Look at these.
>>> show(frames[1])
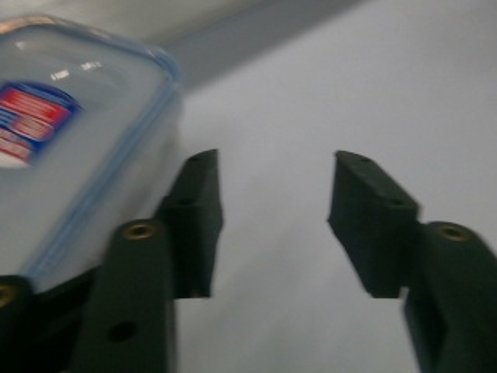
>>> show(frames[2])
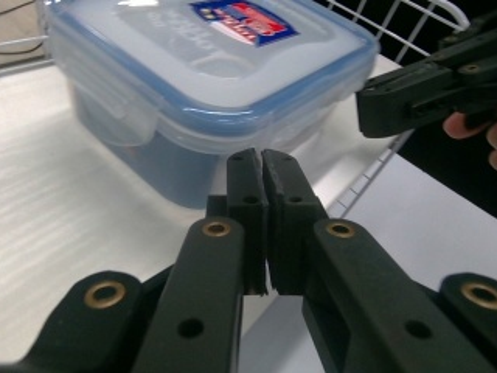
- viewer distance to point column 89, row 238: 0.31 metres
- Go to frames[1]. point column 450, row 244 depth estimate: 0.07 metres
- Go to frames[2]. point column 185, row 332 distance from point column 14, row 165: 0.37 metres
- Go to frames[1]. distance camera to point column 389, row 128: 0.20 metres
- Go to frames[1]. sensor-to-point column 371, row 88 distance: 0.22 metres
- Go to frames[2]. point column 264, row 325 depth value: 0.31 metres
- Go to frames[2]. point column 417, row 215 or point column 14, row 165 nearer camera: point column 14, row 165
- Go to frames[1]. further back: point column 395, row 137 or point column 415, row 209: point column 395, row 137
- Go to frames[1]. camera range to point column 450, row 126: 0.21 metres
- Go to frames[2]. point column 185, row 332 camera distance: 0.05 metres
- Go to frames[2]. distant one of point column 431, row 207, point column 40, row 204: point column 431, row 207
